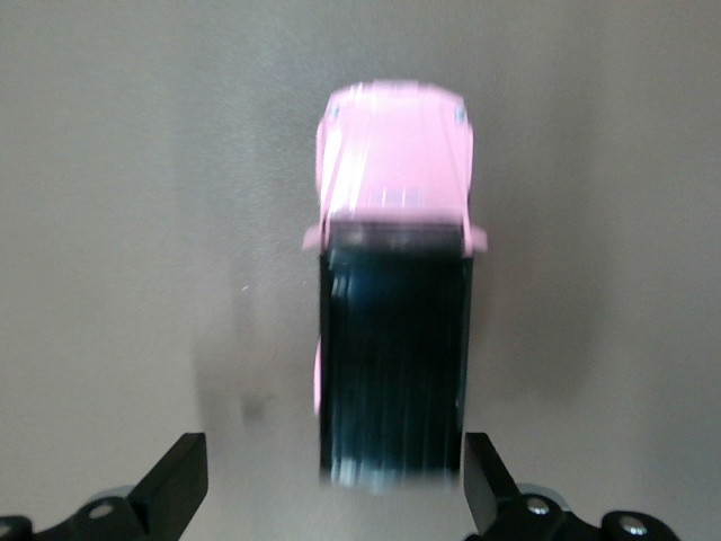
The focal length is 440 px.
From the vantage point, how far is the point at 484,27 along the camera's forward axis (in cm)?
15.2

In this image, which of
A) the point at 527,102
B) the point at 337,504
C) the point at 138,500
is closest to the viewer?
the point at 138,500

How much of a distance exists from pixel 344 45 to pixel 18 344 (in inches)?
6.65

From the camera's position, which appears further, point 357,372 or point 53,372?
point 53,372

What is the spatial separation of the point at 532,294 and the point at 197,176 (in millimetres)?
133

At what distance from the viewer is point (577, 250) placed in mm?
163

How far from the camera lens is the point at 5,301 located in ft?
0.55

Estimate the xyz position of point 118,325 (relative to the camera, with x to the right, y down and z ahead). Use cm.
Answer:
(-9.5, 1.9, 16.9)

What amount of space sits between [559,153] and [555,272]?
0.04 meters

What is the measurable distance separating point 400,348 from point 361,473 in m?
0.04

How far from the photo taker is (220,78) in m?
0.16

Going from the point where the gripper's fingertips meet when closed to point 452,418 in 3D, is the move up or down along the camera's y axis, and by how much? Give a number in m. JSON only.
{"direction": "up", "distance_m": 0.019}

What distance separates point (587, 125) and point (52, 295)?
0.690 ft

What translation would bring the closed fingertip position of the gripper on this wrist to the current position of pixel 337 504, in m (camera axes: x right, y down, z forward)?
(-0.001, 0.033, 0.016)

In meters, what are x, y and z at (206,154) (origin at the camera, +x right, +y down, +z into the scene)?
(-0.057, -0.044, 0.159)

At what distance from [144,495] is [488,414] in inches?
4.84

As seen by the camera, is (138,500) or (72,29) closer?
(138,500)

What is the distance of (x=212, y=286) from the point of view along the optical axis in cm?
16.6

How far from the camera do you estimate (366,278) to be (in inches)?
4.97

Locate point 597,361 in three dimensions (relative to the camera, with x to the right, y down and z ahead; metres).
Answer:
(0.091, 0.034, 0.170)

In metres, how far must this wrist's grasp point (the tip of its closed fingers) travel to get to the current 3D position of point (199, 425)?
0.06

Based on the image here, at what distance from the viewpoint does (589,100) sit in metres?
0.15

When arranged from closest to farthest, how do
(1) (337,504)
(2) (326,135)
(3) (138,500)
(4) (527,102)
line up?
(3) (138,500), (2) (326,135), (4) (527,102), (1) (337,504)

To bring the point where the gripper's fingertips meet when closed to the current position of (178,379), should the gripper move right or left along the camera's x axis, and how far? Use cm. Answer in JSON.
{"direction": "left", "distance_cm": 6.3}

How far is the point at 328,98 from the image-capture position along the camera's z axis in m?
0.16

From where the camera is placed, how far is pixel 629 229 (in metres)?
0.16
